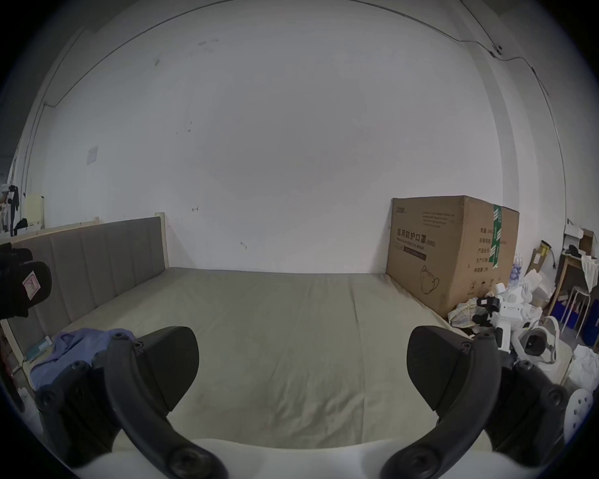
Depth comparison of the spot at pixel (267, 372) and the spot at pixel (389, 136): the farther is the spot at pixel (389, 136).
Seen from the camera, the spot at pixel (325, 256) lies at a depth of 1143 mm.
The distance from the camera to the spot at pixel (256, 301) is 762 mm.
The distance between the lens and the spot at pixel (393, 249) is 1094 mm.
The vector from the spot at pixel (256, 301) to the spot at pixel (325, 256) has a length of 541 mm.
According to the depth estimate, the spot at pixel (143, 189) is 1042 mm from the camera.
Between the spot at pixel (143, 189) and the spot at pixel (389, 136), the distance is 1749 mm.
